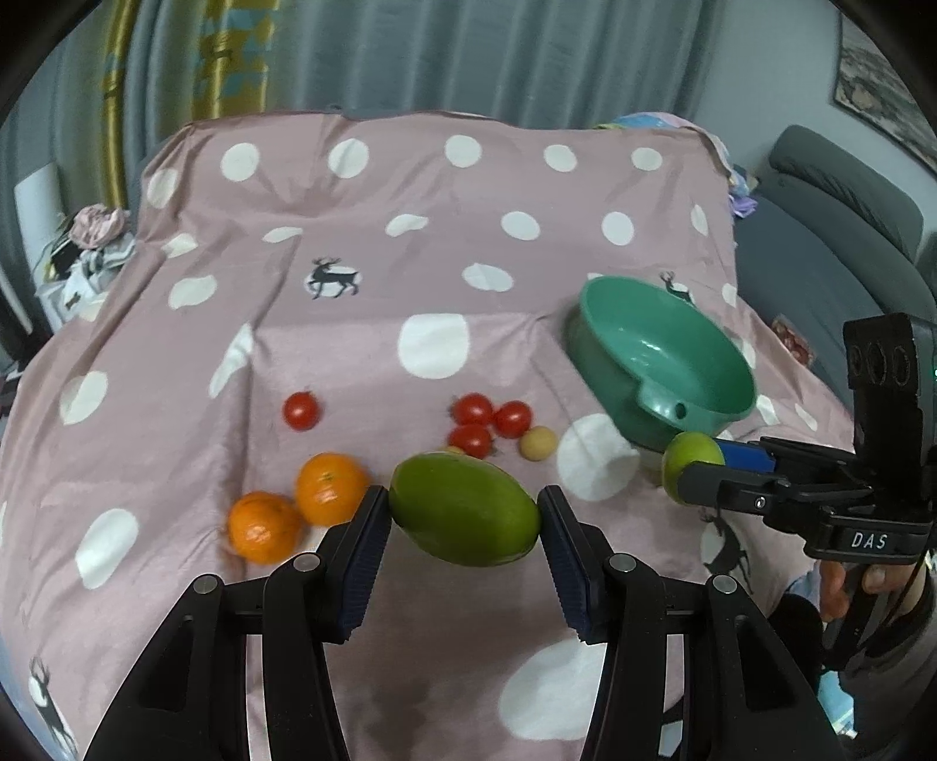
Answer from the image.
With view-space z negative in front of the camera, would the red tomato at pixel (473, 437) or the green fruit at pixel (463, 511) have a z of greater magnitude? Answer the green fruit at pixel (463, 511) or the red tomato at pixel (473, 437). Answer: the red tomato
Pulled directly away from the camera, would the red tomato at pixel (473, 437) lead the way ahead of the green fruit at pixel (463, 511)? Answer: yes
